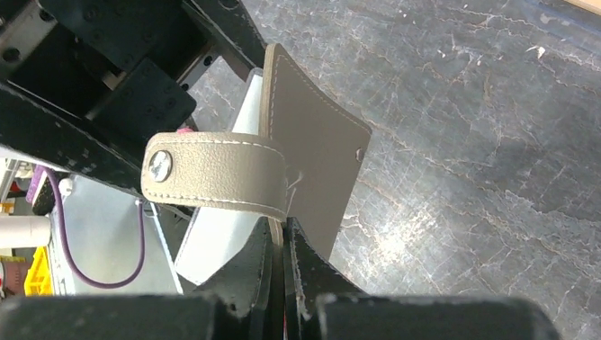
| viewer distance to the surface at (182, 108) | 204 mm |
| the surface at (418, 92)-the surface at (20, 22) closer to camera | The surface at (20, 22) |
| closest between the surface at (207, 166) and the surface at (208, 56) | The surface at (207, 166) |
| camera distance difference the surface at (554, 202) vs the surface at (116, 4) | 124 mm |
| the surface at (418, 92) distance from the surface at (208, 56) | 209 mm |
